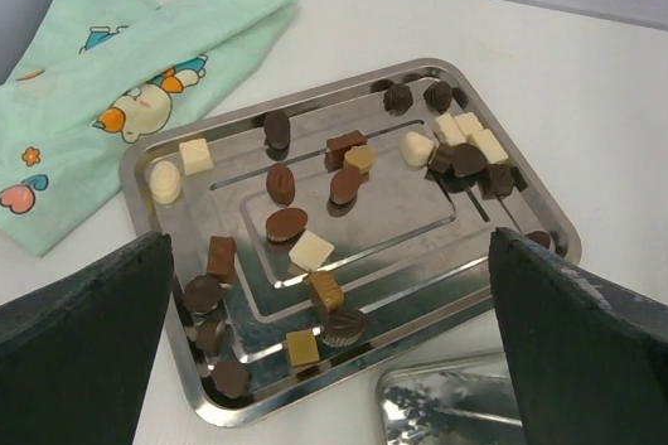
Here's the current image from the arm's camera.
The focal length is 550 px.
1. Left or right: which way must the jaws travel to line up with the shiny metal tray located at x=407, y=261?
right
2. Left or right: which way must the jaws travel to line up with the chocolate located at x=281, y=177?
left
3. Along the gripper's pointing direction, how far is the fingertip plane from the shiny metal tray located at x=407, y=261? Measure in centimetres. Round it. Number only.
15
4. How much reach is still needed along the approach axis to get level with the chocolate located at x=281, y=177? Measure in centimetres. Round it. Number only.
22
